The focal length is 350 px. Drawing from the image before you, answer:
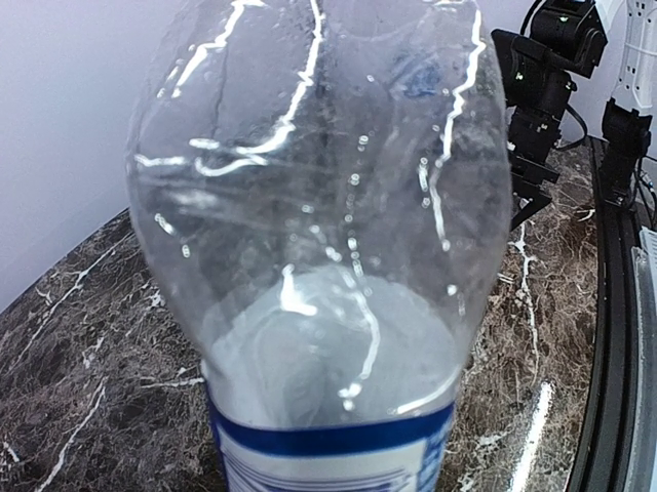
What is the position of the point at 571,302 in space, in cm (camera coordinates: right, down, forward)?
(27.8, 6.1, 31.8)

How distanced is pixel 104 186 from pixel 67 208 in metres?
0.079

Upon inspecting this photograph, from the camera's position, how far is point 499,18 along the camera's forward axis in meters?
0.595

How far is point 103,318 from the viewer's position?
37.1 centimetres

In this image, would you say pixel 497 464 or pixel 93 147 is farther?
pixel 93 147

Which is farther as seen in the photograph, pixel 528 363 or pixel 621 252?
pixel 621 252

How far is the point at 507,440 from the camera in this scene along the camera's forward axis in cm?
22.9

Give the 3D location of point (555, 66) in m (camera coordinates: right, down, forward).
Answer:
(0.236, -0.182, 0.265)

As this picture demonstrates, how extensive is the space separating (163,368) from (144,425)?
6.5 centimetres

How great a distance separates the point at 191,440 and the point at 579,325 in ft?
1.298

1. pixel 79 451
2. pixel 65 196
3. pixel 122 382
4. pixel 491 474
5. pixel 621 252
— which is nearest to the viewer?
pixel 491 474

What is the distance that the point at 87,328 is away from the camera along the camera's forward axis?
36.1 cm

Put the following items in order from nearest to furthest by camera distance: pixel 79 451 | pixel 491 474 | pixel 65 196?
pixel 491 474, pixel 79 451, pixel 65 196

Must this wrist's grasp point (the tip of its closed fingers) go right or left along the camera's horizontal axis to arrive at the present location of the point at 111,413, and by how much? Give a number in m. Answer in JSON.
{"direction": "left", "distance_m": 0.207}

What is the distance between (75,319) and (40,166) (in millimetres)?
257

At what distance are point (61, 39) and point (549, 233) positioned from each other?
771 millimetres

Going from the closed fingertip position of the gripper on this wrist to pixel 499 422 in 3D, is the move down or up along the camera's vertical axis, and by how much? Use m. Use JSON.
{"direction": "down", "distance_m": 0.092}

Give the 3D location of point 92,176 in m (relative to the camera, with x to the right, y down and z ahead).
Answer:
(-0.389, -0.121, 0.509)

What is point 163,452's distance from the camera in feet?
0.822

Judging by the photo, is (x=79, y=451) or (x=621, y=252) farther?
(x=621, y=252)

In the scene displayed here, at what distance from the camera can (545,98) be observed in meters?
0.287

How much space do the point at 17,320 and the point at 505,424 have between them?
615 millimetres

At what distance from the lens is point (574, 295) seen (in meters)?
0.325

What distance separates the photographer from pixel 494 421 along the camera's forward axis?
0.803 feet

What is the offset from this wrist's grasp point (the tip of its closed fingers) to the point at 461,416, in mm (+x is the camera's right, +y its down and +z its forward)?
(115, 87, 161)

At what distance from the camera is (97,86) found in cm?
46.0

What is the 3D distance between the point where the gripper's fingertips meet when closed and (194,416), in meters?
0.238
